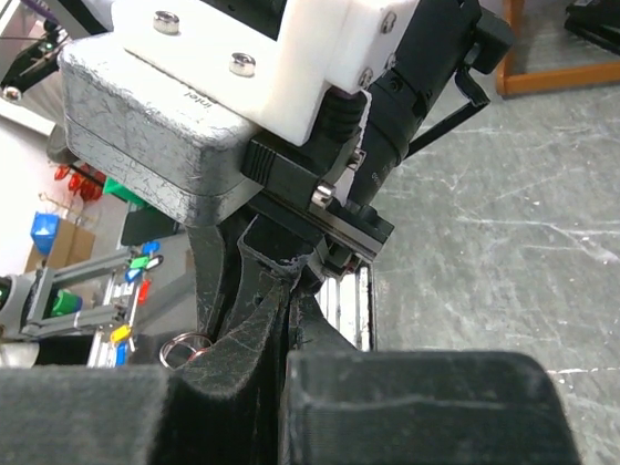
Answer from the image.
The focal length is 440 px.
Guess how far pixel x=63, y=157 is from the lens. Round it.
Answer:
67 in.
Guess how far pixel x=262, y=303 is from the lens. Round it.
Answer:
5 in.
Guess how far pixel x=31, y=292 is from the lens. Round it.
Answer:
38 in.
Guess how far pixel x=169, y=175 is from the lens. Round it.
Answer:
3 in.
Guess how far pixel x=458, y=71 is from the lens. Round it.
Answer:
7 in.
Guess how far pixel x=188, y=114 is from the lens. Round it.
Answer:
3 in.
